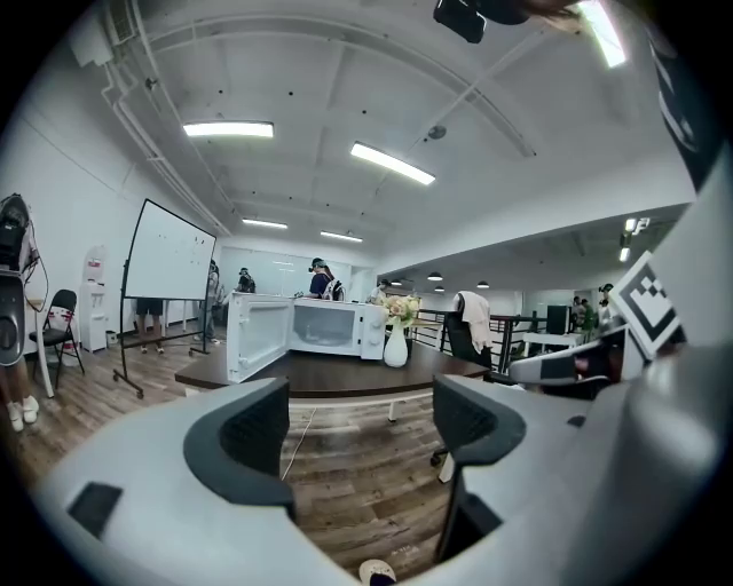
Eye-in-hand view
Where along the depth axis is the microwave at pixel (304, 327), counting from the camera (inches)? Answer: 31.3 in
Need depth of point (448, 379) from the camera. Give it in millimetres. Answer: 76 mm
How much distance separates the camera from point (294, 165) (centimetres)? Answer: 315.5 cm
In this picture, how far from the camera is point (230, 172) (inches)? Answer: 119.7 in
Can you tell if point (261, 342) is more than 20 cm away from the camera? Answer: Yes
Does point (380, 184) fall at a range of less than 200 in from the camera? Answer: Yes
